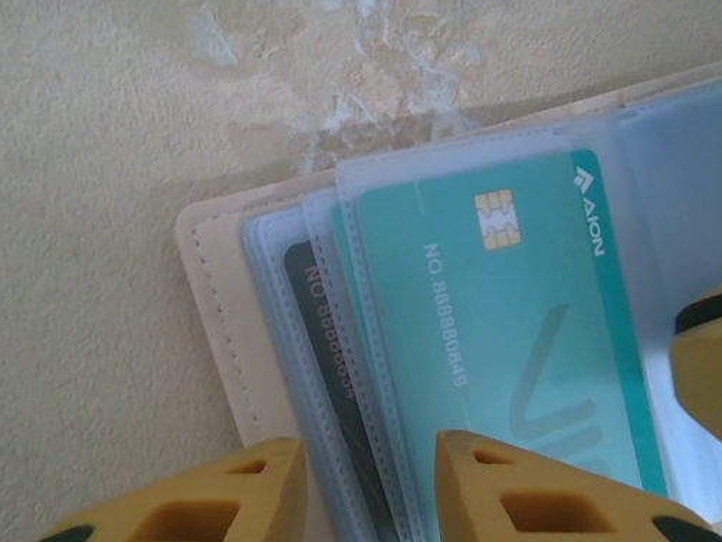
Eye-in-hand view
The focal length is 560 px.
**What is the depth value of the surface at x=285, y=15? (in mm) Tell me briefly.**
Around 111 mm.

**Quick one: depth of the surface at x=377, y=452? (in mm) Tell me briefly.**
I'd estimate 104 mm.

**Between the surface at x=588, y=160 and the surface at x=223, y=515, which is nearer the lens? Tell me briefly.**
That's the surface at x=223, y=515.

